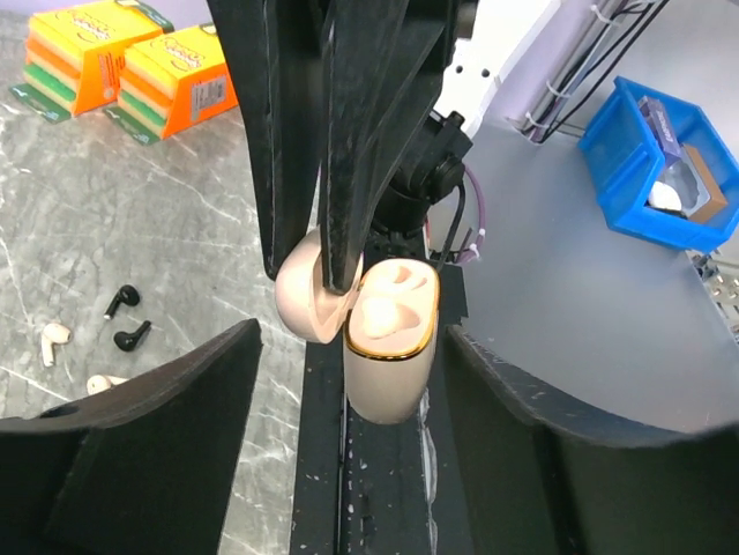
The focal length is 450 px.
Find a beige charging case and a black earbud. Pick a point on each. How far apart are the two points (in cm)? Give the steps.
Beige charging case: pixel (388, 311), depth ≈ 12.0 cm
Black earbud: pixel (127, 295), depth ≈ 36.8 cm
Difference in the image plane ≈ 20.2 cm
Depth difference = 36.8 - 12.0 = 24.8 cm
Distance = √(difference in the image plane² + depth difference²) = √(20.2² + 24.8²) = 32.0 cm
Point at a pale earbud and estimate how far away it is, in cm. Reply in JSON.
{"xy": [54, 334], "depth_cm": 33.2}
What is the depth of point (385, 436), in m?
0.367
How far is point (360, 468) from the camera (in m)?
0.348
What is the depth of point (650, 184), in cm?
56.2
